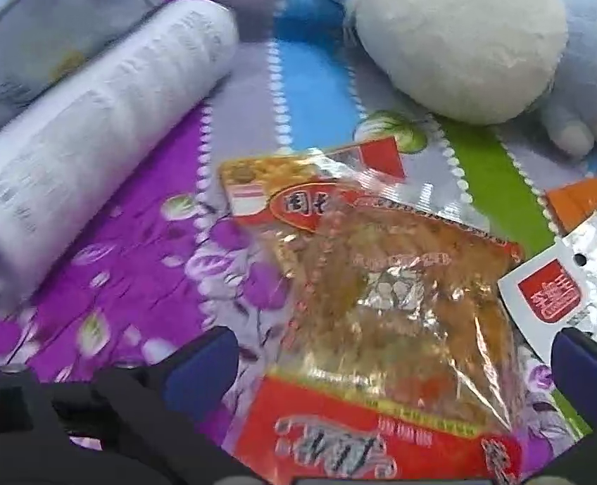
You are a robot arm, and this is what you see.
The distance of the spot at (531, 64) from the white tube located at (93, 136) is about 239 mm.
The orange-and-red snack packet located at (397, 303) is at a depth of 215 mm.
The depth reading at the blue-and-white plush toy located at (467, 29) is 267 mm.
